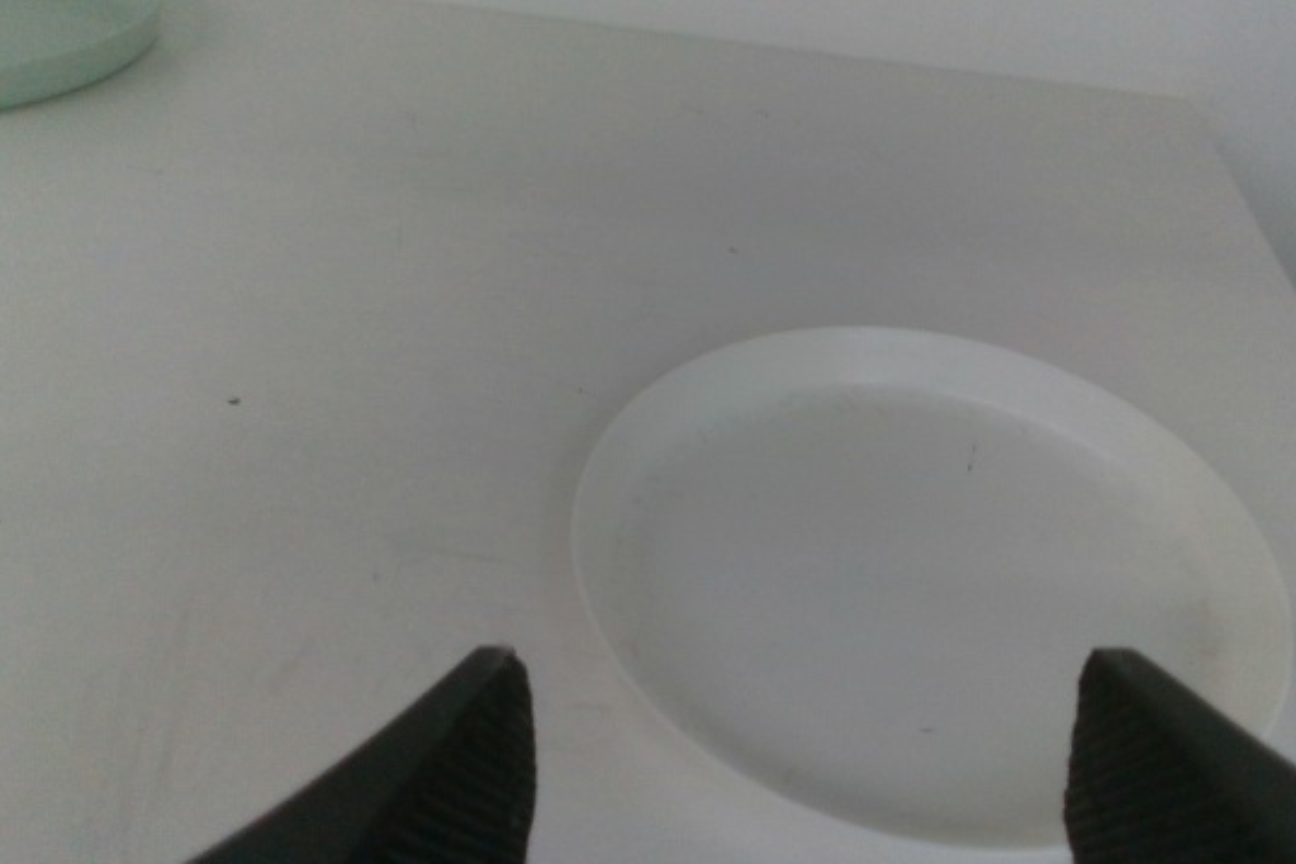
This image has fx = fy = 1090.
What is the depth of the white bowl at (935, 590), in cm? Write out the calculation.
Actual span ≈ 18.7 cm
Edges: (578, 499), (1287, 676)
Span in the image = √((1287 − 578)² + (676 − 499)²) = 731 px
Distance = focal length × actual span ÷ span in the image = 1090 × 18.7 ÷ 731 = 27.9 cm
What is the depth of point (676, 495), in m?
0.316
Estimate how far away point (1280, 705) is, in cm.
26.4
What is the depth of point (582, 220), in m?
0.440
